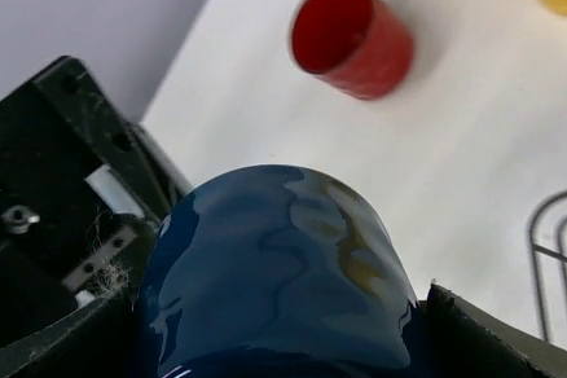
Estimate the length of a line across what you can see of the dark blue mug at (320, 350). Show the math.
Actual span ≈ 6.8 cm
Edges: (131, 350), (434, 350)
Span in pixels = 434 − 131 = 303 px
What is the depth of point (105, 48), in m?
0.714
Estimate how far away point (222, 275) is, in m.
0.117
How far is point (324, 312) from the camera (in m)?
0.103
